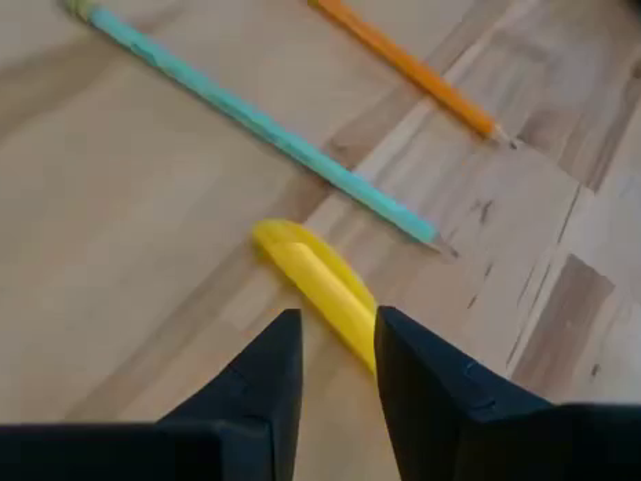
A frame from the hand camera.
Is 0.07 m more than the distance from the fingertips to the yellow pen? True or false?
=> True
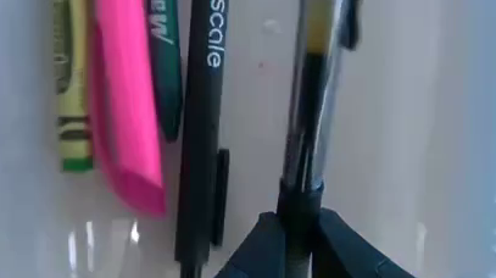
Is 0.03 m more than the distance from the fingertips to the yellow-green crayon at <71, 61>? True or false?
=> False
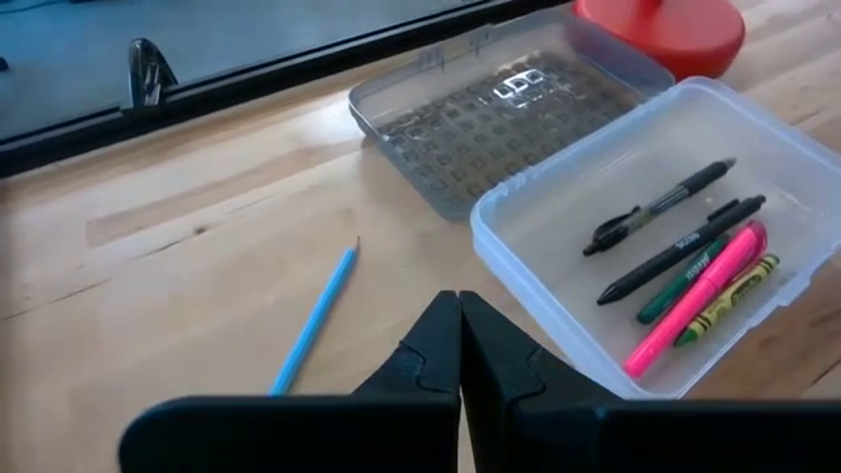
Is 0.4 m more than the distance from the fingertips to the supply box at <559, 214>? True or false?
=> True
